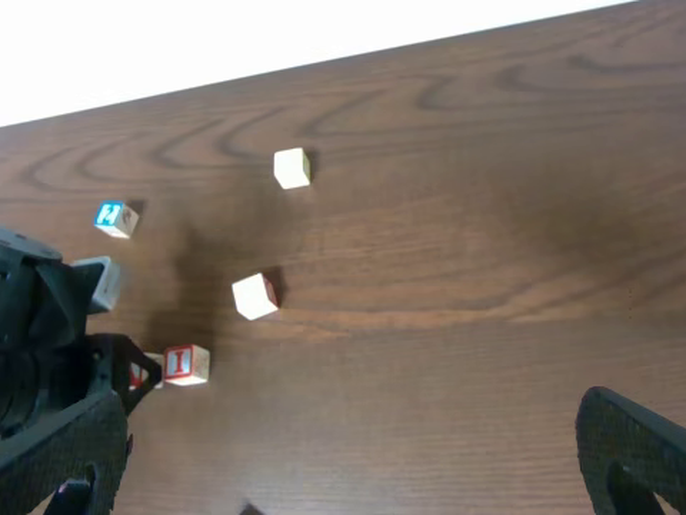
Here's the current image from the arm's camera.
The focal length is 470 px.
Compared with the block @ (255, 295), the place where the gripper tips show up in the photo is lower.
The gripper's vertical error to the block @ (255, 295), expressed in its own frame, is 142 millimetres down.
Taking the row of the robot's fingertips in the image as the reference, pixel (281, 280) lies above it.
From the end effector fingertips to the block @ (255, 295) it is 347 millimetres.
